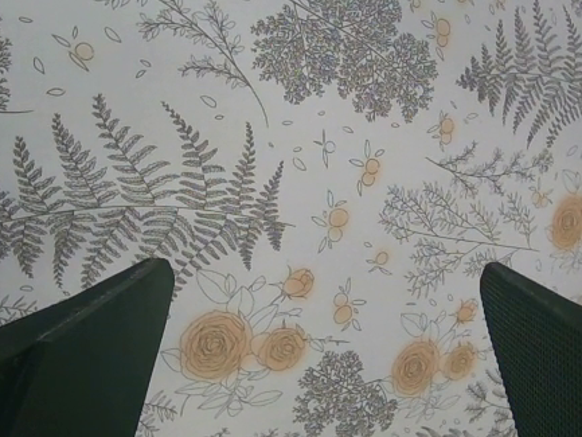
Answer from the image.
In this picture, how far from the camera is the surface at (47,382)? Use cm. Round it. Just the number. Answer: 9
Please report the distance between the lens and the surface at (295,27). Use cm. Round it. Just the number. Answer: 27
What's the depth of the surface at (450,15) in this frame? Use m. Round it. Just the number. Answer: 0.31
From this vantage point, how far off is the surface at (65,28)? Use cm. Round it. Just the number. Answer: 23
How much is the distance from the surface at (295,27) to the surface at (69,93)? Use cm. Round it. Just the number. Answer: 11
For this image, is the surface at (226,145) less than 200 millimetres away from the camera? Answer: no
